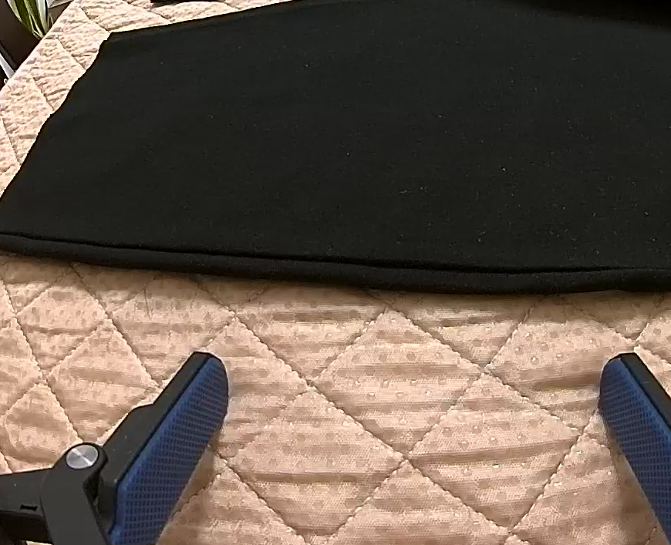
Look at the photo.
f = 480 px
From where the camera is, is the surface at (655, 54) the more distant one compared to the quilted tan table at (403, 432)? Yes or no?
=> Yes.
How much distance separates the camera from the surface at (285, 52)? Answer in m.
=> 0.199
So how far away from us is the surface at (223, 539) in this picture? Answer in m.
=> 0.098
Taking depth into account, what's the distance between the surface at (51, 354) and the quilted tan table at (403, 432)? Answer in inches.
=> 4.3
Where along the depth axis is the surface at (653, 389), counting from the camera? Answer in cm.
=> 8.2
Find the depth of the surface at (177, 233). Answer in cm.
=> 14.9
